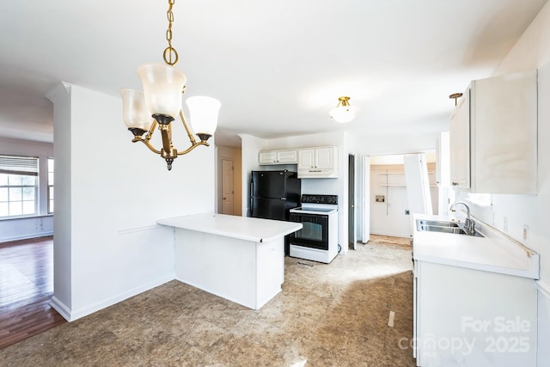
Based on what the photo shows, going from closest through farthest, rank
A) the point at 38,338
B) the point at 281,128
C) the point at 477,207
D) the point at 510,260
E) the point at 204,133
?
the point at 204,133 → the point at 510,260 → the point at 38,338 → the point at 477,207 → the point at 281,128

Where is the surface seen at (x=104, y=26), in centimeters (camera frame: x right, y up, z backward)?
(-107, 99, -146)

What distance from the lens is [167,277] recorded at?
3205mm

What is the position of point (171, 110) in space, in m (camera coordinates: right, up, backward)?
(-0.46, 0.32, -1.02)

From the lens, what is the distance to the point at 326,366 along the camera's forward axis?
1.73m

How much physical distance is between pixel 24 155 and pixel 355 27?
7628 mm

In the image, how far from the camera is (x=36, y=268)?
3729 millimetres

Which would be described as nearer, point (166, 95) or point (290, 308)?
point (166, 95)

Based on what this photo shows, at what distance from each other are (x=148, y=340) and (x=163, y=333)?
0.44ft

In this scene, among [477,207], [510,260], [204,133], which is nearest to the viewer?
[204,133]

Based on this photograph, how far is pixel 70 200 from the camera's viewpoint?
7.55 ft

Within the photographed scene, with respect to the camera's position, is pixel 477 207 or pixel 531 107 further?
pixel 477 207

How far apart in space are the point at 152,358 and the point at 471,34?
3277mm

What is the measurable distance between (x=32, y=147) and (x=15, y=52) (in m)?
5.54

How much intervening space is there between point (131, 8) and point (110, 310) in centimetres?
280

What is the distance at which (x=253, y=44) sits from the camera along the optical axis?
1645 millimetres

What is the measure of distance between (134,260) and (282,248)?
182 cm

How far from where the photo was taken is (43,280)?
3.29 m

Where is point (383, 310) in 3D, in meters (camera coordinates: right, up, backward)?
(1.16, -1.36, -2.48)

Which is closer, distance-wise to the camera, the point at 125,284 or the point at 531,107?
the point at 531,107

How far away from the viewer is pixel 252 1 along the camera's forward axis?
125 centimetres

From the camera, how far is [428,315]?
1.59m

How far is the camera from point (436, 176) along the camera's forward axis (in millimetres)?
3750
